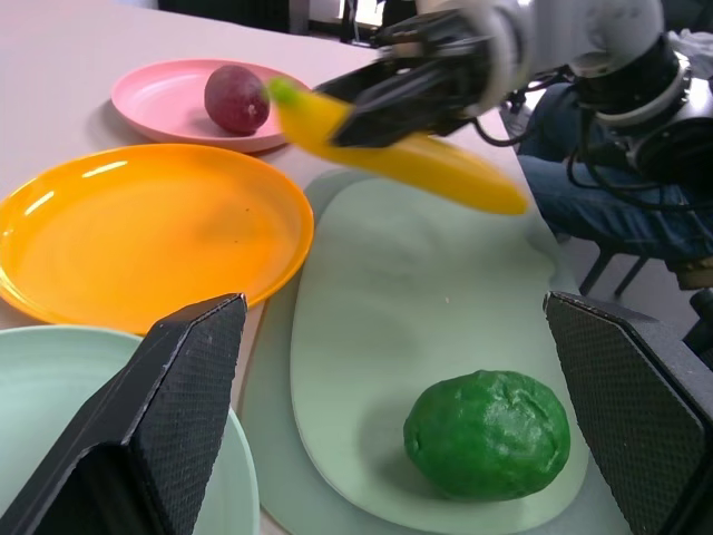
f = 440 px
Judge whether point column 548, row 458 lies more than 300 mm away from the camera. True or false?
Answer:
false
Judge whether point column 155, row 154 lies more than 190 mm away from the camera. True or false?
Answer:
true
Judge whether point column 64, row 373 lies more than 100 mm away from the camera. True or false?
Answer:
true
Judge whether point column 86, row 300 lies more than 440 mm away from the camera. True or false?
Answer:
false
